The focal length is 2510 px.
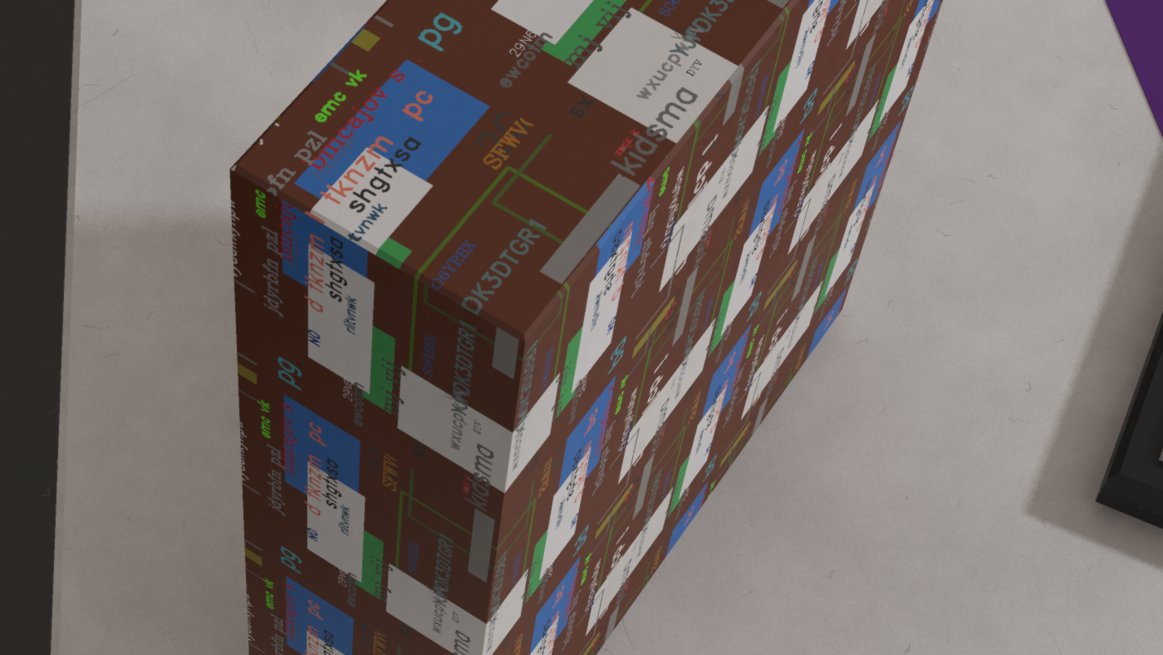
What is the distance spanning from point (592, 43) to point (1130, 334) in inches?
10.49

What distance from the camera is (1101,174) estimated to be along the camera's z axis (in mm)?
646

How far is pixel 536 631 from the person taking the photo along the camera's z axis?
0.482 meters

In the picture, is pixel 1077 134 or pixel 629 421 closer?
pixel 629 421

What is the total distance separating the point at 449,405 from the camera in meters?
0.390

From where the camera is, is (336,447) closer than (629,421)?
Yes

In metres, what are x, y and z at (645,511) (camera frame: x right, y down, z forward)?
(0.013, 0.038, 0.519)

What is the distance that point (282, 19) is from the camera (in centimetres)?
64.9

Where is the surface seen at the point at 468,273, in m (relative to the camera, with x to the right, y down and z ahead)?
(-0.016, -0.008, 0.368)

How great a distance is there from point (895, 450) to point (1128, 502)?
5.5 cm

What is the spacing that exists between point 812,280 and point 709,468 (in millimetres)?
48

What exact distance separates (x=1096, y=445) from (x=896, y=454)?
0.161ft

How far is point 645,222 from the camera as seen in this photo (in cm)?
39.0

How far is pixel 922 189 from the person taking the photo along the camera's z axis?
639mm

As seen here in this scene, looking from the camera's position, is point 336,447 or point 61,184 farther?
point 61,184

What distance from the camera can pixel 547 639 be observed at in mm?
497

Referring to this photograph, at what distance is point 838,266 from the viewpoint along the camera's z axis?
0.576 meters

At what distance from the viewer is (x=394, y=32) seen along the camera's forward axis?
1.285ft

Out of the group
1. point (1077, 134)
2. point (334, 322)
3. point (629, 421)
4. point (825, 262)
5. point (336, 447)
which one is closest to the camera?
point (334, 322)

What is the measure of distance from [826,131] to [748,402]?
100 millimetres

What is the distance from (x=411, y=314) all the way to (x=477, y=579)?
0.070 meters

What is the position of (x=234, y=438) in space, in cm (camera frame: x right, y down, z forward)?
(-8.0, 2.6, 58.0)

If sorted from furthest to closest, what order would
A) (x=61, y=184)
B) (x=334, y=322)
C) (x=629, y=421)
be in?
(x=61, y=184)
(x=629, y=421)
(x=334, y=322)
